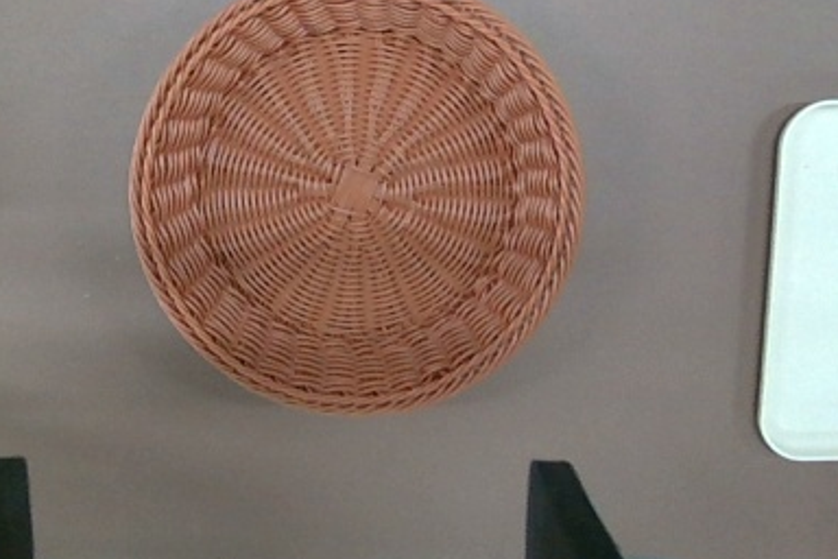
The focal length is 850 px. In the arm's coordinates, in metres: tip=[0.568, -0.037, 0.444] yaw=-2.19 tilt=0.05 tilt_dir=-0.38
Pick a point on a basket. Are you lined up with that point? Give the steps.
Basket: at (358, 177)
Spot straight below the gripper: (335, 204)
Offset right in the image ~ 0.017 m
Offset up in the image ~ 0.018 m
Image right, in the arm's axes = (cos(yaw), sin(yaw)) = (cos(-2.19), sin(-2.19)) = (-0.580, -0.814)
Image up, in the arm's axes = (-sin(yaw), cos(yaw)) = (0.814, -0.580)
Move = offset right * image right + offset up * image up = 0.017 * (-0.580, -0.814) + 0.018 * (0.814, -0.580) = (0.005, -0.024) m
Goal = tip + move = (0.568, -0.037) + (0.005, -0.024) = (0.573, -0.061) m
Distance to move = sqrt(0.005**2 + (-0.024)**2) = 0.025 m
Lined up (within 0.02 m)? 0.025 >= 0.02, so no
